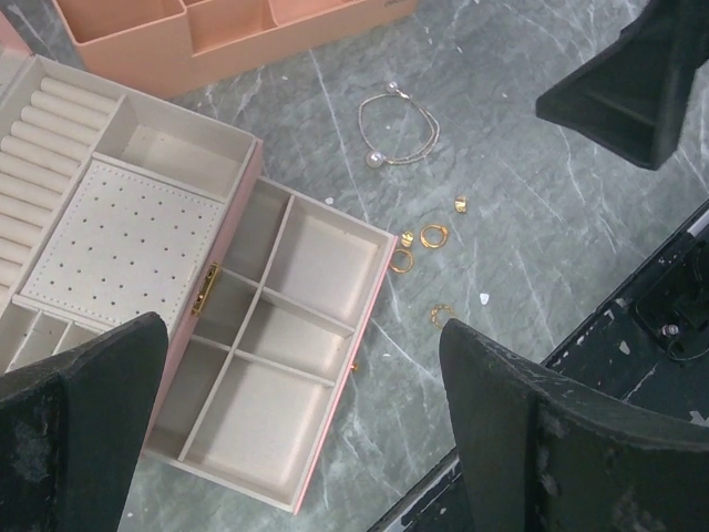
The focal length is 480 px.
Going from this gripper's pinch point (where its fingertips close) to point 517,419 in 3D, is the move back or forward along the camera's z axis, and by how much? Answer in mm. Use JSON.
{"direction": "back", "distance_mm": 56}

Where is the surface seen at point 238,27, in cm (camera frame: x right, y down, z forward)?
(-10.4, -21.5, 42.3)

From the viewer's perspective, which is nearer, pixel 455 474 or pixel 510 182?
pixel 455 474

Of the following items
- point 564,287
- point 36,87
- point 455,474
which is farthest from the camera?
point 564,287

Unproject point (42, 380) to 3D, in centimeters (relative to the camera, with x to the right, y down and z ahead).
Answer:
(-5.8, 2.1, 8.4)

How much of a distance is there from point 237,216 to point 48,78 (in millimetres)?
167

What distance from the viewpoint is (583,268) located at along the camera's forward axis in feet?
1.493

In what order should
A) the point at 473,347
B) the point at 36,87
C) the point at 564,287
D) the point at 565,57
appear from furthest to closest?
the point at 565,57, the point at 564,287, the point at 36,87, the point at 473,347

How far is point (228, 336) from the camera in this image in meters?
0.360

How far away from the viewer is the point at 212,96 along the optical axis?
1.400 feet

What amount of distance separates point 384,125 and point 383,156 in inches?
1.63

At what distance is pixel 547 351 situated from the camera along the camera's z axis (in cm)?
42.3

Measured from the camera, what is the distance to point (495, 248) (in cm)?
44.1

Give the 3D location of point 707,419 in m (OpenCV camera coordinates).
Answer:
(0.305, 0.133, 0.431)

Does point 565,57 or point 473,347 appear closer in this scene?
point 473,347

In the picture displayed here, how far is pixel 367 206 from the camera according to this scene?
42.7 centimetres

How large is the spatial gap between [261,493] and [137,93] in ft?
0.952

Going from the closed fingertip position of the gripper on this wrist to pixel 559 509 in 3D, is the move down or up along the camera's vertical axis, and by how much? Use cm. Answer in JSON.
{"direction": "down", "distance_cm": 2.0}

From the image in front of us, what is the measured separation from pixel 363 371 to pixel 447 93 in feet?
0.940

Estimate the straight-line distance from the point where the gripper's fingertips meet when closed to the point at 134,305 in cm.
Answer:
18.6

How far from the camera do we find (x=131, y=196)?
0.310 m

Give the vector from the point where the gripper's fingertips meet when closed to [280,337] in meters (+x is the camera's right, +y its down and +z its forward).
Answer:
(-0.041, 0.037, 0.222)

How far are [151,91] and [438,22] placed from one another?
303 mm

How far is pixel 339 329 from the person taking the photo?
37.2cm

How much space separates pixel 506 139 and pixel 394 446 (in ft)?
1.013

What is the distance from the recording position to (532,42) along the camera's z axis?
52.6 cm

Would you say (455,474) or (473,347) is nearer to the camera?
(473,347)
